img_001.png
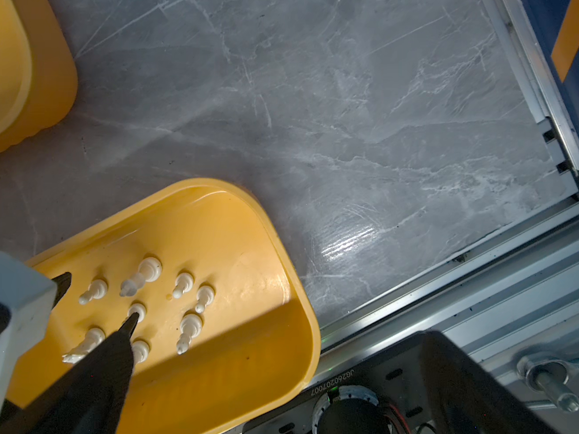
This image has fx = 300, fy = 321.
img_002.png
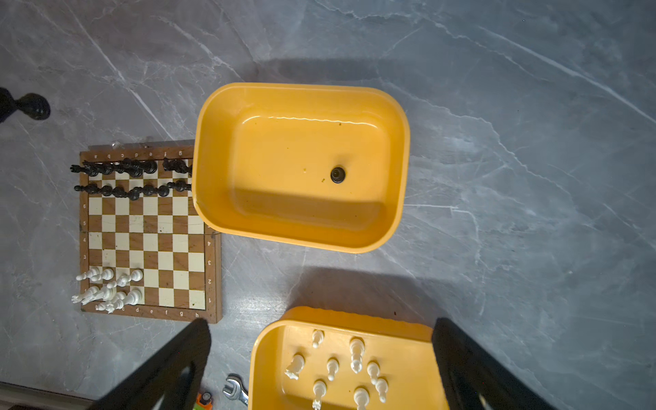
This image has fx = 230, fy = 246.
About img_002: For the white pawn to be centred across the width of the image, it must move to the right.
